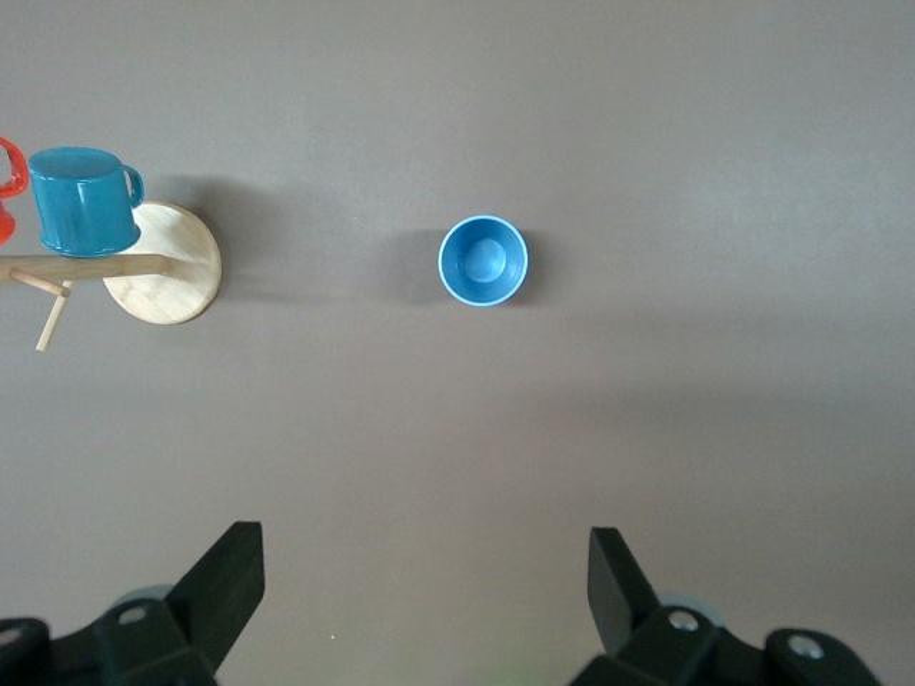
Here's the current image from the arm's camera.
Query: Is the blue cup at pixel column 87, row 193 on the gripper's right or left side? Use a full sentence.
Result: Relative to my fingers, the blue cup at pixel column 87, row 193 is on my left.
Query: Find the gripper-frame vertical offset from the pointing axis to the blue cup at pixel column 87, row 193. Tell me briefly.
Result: Move 0.162 metres up.
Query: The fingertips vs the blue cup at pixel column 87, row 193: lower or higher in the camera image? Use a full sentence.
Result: The fingertips are lower in the camera image.
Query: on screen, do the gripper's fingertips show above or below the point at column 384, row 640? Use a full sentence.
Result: The gripper's fingertips appear above the point at column 384, row 640 in the image.
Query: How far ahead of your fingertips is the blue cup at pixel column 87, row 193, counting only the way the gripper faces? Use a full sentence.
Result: Along the tool axis, the blue cup at pixel column 87, row 193 sits beyond the tool tip by 0.290 metres.
